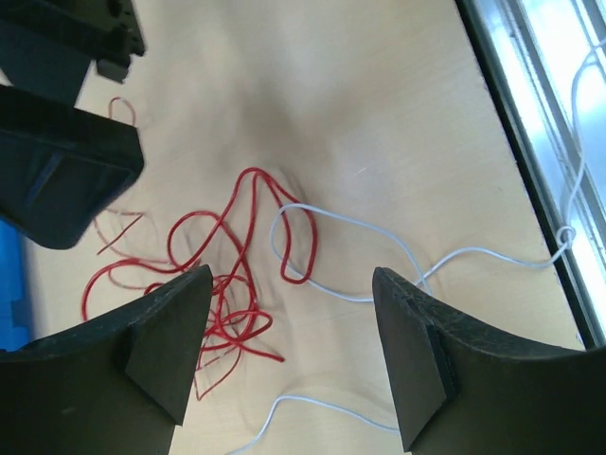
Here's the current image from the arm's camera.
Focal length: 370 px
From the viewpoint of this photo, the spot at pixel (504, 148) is 195 millimeters away.
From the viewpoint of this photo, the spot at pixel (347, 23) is 225 millimeters away.
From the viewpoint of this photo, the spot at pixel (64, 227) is 149 millimeters away.
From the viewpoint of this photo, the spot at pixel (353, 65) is 224 millimeters away.
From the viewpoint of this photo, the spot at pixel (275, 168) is 244 millimeters away.
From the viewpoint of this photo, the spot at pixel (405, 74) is 213 millimeters away.
